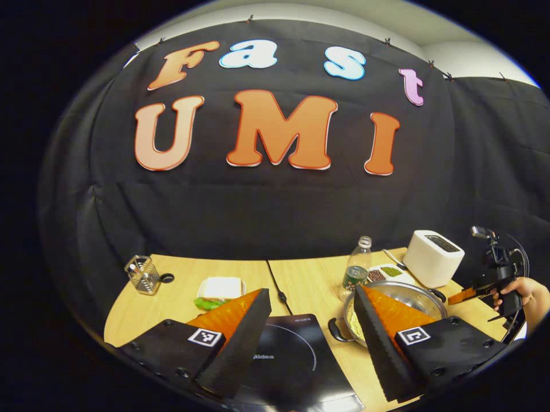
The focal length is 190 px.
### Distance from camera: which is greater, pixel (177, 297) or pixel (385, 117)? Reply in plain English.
Probably pixel (385, 117).

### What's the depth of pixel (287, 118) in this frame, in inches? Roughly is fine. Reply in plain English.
Close to 21 in.

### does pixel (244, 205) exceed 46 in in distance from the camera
No

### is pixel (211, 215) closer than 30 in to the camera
Yes

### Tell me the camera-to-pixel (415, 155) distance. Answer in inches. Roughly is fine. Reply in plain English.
Depth: 24 in.

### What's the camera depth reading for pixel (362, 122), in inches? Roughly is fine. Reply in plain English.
It's 22 in away.

